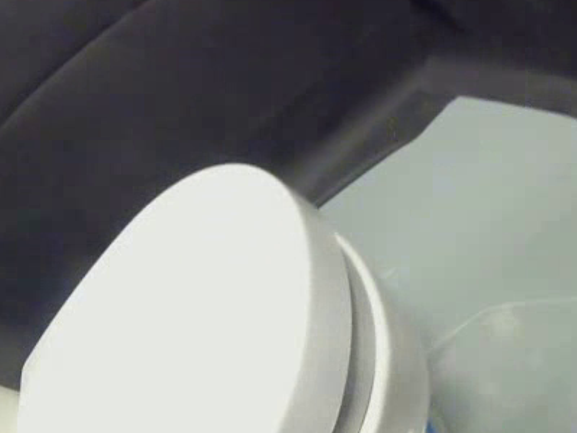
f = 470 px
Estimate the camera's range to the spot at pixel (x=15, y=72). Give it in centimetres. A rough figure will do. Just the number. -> 67
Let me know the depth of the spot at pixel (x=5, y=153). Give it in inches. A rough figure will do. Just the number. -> 29
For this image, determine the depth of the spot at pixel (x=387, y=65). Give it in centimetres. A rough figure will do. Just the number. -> 95
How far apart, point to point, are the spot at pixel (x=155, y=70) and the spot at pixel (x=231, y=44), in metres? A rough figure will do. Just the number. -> 0.14
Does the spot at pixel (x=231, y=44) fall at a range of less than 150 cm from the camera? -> Yes.
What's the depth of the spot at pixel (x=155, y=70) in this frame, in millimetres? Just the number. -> 781
